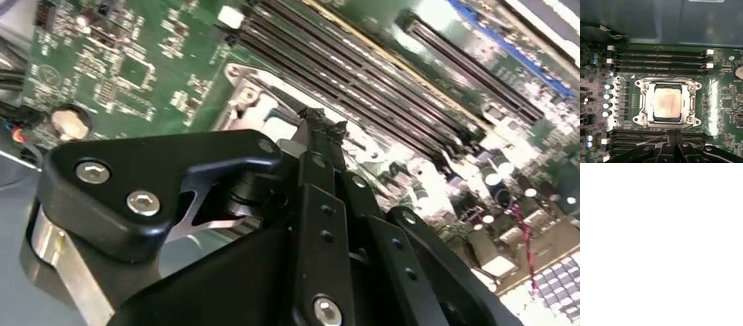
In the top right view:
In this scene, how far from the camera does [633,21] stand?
15.8cm

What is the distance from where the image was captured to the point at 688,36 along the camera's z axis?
7.25 inches

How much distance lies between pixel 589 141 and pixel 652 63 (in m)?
0.150

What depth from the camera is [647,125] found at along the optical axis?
203 mm

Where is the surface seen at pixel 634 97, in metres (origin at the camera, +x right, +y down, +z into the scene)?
(-0.041, 0.025, 0.209)

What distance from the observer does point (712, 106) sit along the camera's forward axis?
205 millimetres

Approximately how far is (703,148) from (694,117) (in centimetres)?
9.6

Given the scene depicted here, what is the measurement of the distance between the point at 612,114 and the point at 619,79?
5.4cm

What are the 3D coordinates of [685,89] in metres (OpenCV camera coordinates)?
(0.036, 0.012, 0.201)

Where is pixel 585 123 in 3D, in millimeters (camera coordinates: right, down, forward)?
(-112, 61, 199)

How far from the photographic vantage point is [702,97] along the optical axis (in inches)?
8.12

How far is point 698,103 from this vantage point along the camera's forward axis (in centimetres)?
20.5

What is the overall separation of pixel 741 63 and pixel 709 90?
0.068 metres

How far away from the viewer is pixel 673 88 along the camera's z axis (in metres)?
0.202

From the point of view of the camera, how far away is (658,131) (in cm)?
20.1

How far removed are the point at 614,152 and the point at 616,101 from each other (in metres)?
0.073

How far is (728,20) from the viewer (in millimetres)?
139

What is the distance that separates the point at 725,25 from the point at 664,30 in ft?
0.238
